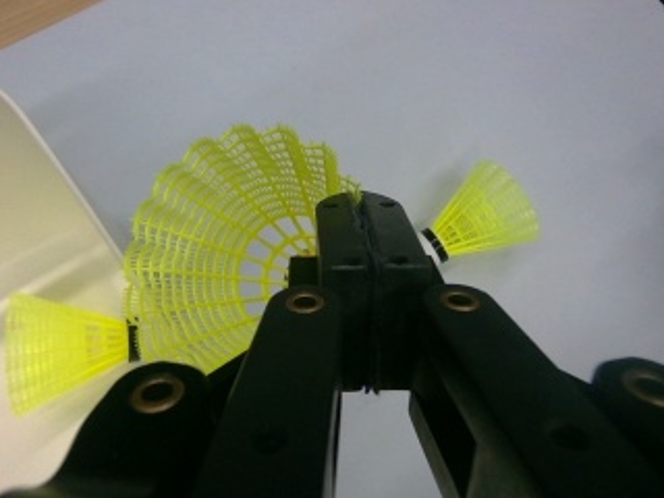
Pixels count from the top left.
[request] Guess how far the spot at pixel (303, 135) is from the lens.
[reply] 33 cm
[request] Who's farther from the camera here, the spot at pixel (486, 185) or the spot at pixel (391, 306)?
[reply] the spot at pixel (486, 185)
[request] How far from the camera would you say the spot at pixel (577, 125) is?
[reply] 37 cm
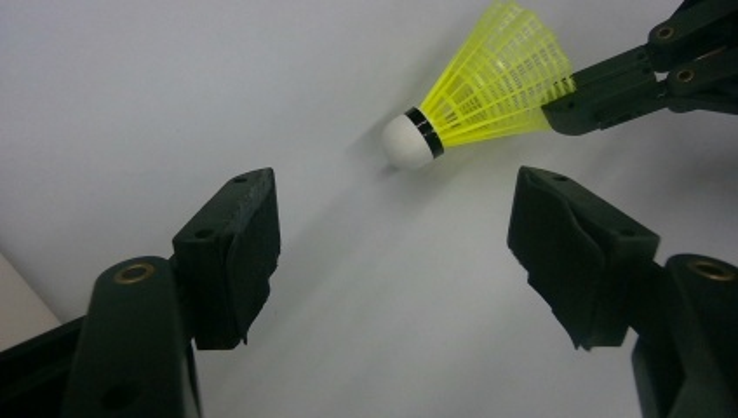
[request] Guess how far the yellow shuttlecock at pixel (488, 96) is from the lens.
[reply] 17 cm
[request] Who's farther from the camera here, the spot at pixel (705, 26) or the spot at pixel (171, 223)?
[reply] the spot at pixel (171, 223)
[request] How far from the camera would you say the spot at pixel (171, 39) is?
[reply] 21 cm
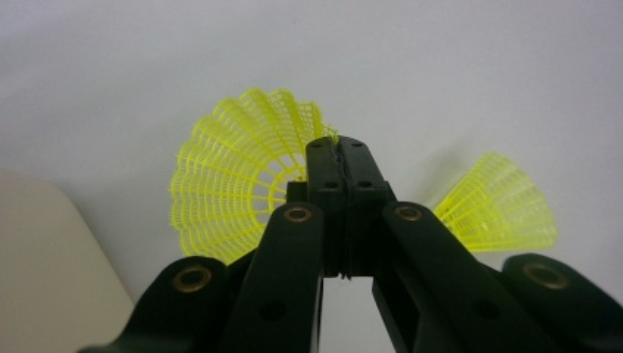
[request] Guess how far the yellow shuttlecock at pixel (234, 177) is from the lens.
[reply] 17 cm
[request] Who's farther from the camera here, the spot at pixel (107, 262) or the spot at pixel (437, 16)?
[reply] the spot at pixel (437, 16)
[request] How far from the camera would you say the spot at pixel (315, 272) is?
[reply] 6 cm
